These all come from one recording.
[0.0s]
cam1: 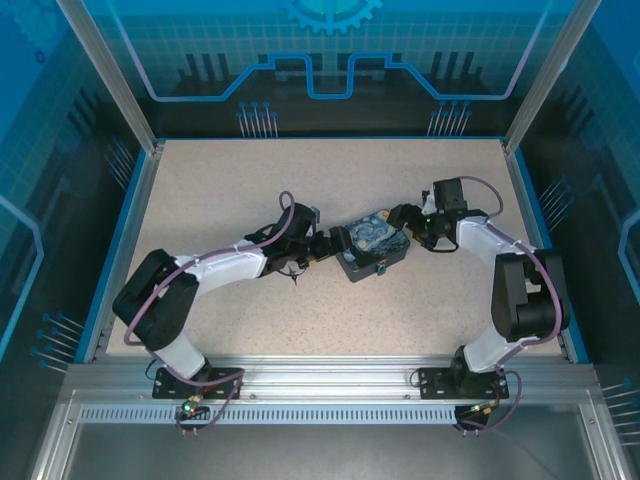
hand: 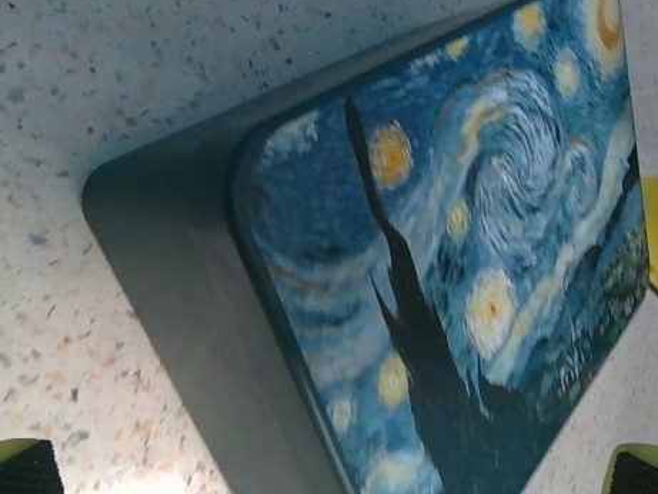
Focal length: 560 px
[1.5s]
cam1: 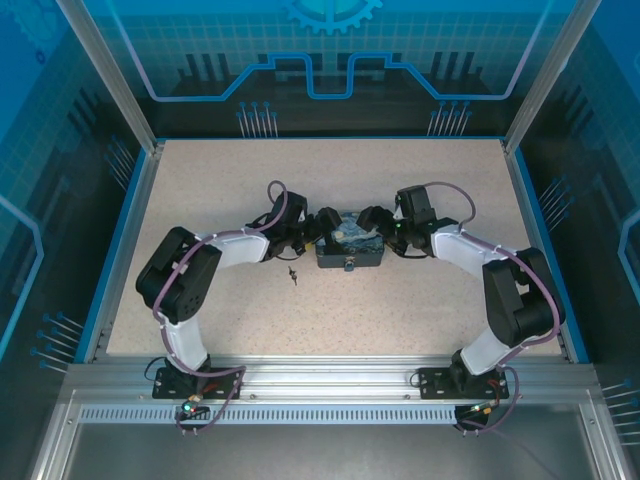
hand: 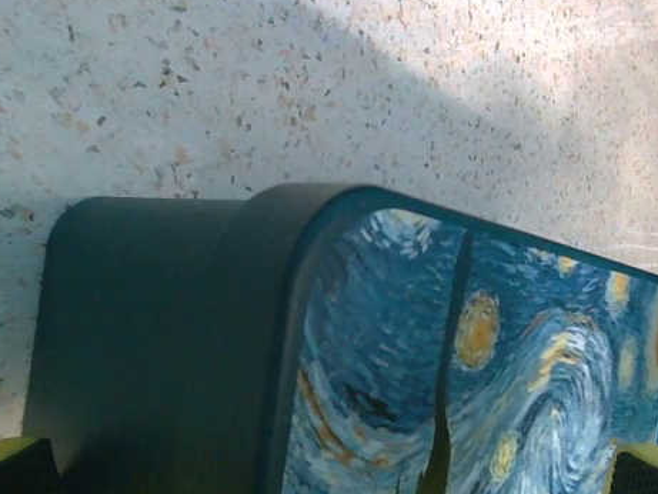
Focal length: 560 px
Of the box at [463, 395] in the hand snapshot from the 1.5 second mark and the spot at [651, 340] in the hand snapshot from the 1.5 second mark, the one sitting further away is the spot at [651, 340] in the hand snapshot from the 1.5 second mark.
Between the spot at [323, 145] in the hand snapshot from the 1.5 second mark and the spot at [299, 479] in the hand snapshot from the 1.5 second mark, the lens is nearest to the spot at [299, 479] in the hand snapshot from the 1.5 second mark.
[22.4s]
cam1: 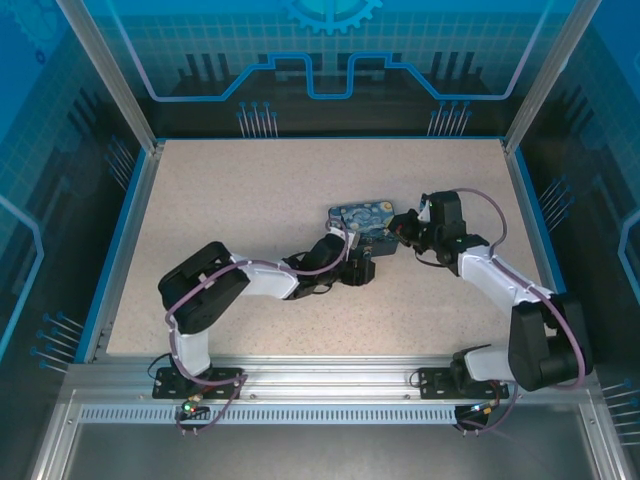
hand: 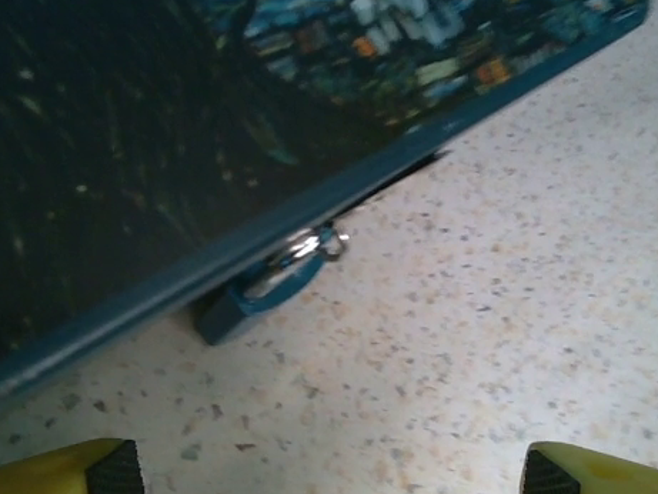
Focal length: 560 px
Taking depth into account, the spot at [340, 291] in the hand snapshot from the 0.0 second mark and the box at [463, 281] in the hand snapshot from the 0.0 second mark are 4.2 cm apart.
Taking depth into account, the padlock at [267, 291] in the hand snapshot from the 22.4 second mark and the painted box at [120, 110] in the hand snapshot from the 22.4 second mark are 6.3 cm apart.
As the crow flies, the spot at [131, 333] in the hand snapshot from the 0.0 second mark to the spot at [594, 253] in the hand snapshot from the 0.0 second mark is 15.0 cm.
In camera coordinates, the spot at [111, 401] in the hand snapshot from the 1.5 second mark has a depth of 8.3 cm.
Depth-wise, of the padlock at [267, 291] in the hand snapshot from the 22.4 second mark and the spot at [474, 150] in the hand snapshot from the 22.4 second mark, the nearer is the padlock at [267, 291] in the hand snapshot from the 22.4 second mark.
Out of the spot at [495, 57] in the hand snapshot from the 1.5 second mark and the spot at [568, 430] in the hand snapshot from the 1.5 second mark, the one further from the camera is the spot at [495, 57] in the hand snapshot from the 1.5 second mark.
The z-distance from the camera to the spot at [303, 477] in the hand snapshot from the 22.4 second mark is 12.5 cm.
